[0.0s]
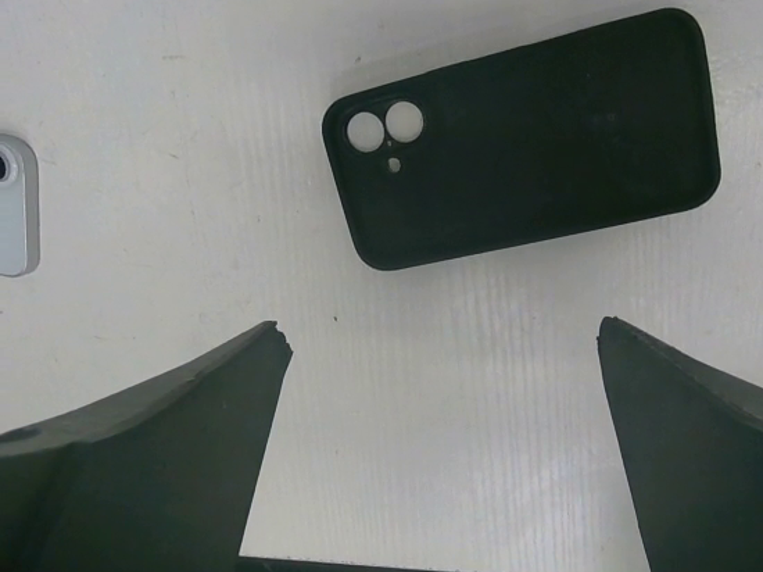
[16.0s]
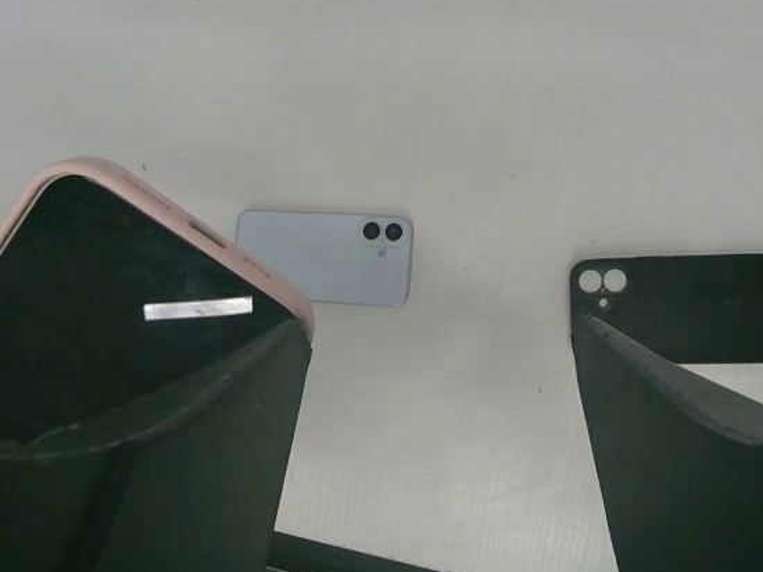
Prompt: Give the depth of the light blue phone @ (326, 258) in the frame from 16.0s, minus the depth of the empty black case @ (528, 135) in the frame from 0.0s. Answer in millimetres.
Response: 209

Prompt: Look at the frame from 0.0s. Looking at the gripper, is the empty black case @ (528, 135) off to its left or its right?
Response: right

